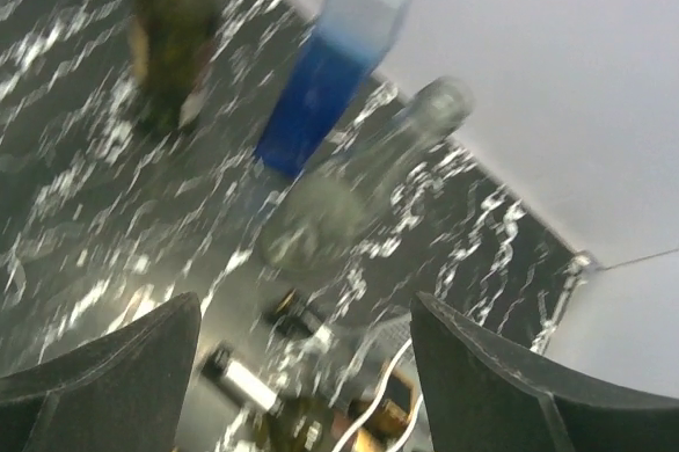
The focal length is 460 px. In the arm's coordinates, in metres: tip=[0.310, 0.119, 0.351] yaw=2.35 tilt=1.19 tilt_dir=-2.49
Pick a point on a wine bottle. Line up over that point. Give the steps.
Wine bottle: pixel (177, 5)
Where the gripper would land: (198, 357)
Error right in the picture ≈ -0.055 m
Error up in the picture ≈ 0.249 m
Picture right, in the arm's axes = (cos(yaw), sin(yaw)) = (cos(2.35), sin(2.35)) = (-0.703, 0.711)
Picture up, in the arm's axes = (-sin(yaw), cos(yaw)) = (-0.711, -0.703)
Move = error right × picture right + error up × picture up = -0.055 × (-0.703, 0.711) + 0.249 × (-0.711, -0.703) = (-0.138, -0.214) m
New position = tip + move = (0.310, 0.119) + (-0.138, -0.214) = (0.172, -0.095) m
Length of the move = √((-0.138)² + (-0.214)²) = 0.255 m
Lined up already (within 0.02 m)? 0.255 ≥ 0.02, so no
